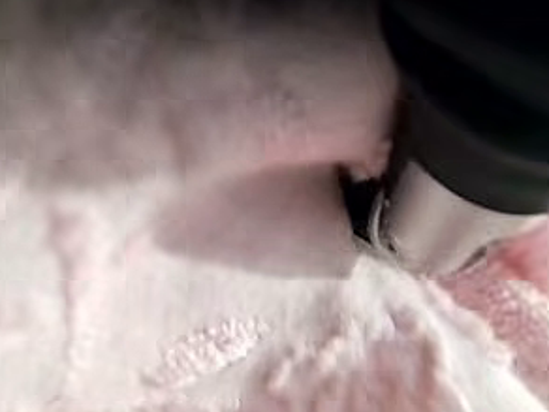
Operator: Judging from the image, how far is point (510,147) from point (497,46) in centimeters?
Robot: 1.8
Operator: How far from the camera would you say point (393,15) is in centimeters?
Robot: 7.3
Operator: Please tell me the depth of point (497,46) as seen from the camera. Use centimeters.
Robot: 6.1
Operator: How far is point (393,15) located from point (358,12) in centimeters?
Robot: 1.5
